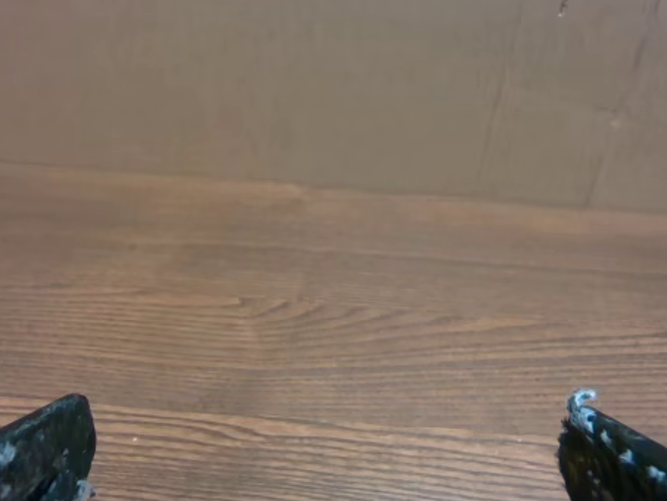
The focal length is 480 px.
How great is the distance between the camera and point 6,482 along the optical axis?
69 mm

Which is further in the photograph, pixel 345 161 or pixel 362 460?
pixel 345 161

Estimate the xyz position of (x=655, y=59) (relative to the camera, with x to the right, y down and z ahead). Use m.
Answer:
(0.364, -0.215, 0.536)

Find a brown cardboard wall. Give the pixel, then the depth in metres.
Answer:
(302, 78), 0.563 metres

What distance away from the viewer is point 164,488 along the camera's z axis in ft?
0.83

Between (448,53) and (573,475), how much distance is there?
53.1cm

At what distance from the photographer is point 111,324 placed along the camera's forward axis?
365mm

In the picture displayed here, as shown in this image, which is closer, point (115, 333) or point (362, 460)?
point (362, 460)

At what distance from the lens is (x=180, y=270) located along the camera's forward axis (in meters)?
0.43

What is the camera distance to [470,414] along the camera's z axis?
311 millimetres

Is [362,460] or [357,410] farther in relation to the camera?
[357,410]

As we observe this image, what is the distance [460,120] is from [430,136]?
3.9 centimetres

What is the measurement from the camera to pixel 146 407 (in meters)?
0.30

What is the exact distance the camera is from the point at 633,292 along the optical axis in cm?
45.0

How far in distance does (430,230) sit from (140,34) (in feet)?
1.31

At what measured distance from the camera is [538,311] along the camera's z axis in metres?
0.41

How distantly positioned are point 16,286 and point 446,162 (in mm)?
478

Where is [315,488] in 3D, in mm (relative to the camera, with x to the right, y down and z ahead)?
(-10, 130, 260)
